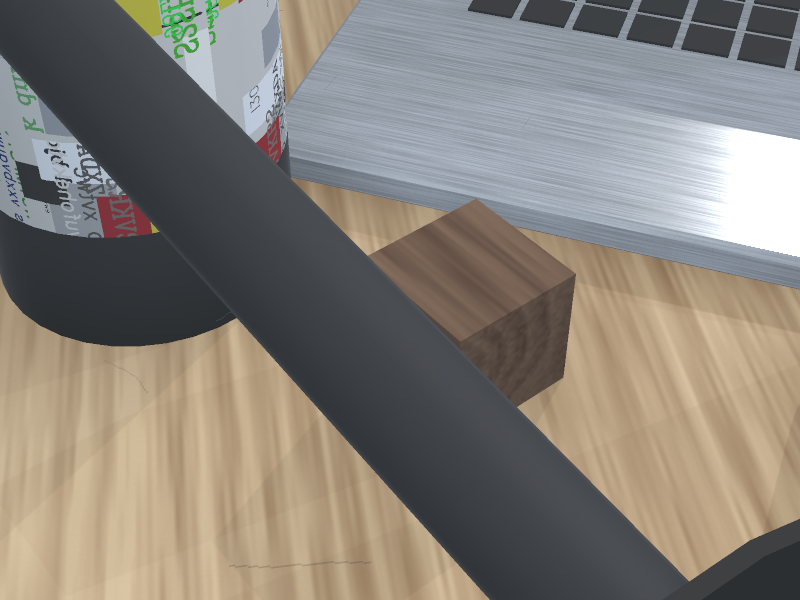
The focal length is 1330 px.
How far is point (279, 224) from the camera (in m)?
0.21
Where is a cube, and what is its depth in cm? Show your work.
Position in the image: (489, 295)
Edges: (430, 223), (565, 360)
Span in pixels = √((565 - 430)² + (360 - 223)²) = 192 px
Real span ≈ 5.1 cm
Depth = focal length × real span / span in pixels = 1330 × 5.1 / 192 = 35.3 cm
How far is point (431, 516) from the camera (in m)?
0.19
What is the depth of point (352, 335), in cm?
19.5
